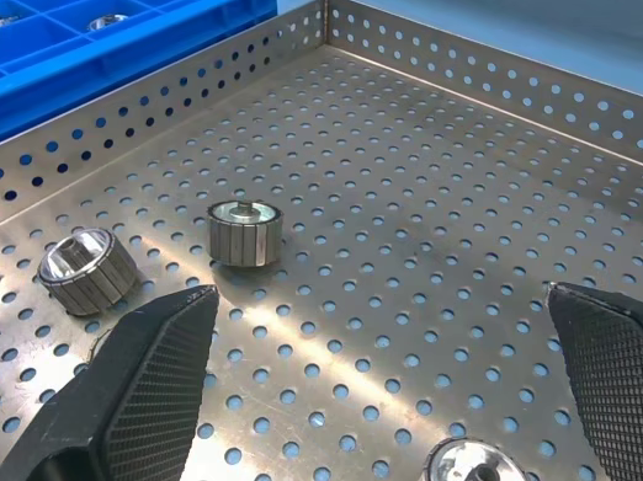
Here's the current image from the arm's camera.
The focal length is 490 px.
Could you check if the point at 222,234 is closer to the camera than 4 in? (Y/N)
N.
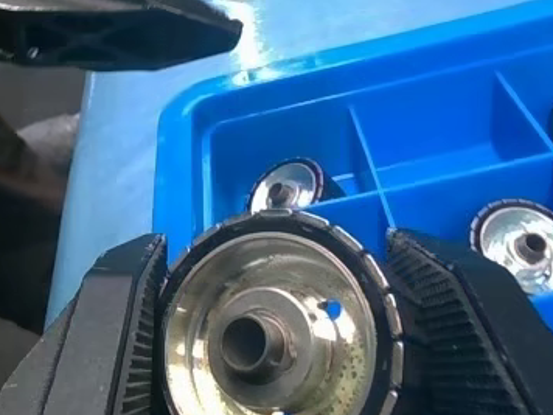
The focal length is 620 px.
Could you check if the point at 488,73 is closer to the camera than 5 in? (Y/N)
N.
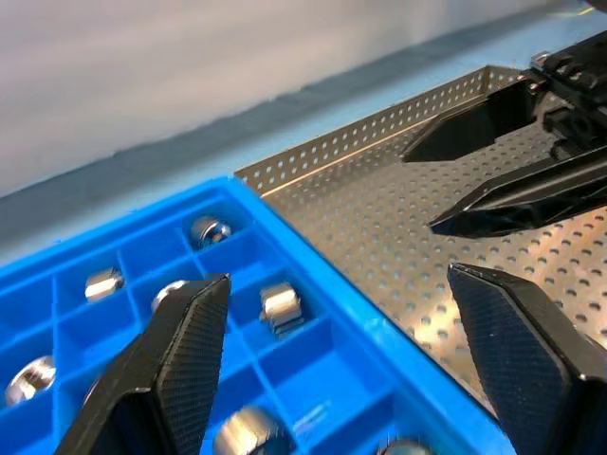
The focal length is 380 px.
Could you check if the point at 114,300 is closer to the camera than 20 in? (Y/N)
Y.
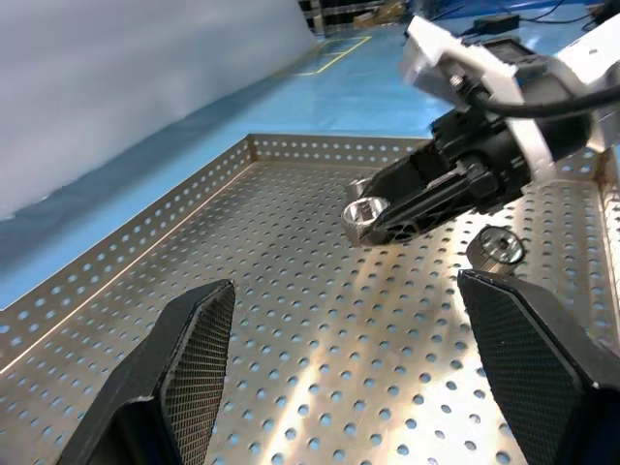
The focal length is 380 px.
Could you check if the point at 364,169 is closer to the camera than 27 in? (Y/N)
Y.
